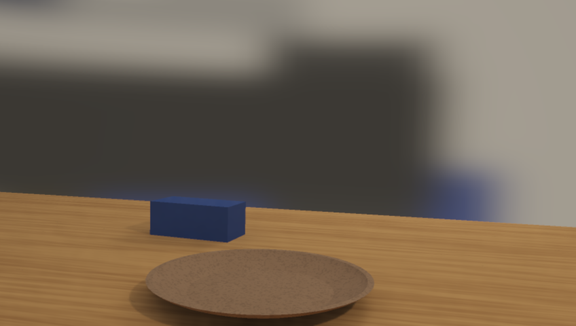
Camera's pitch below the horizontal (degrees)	4
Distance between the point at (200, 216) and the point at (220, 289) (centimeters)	17.3
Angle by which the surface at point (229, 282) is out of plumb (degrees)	90
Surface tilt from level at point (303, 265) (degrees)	22
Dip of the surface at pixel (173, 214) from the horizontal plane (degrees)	90
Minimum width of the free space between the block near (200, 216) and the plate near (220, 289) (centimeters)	8.4
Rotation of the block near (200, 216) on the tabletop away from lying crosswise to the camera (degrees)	18
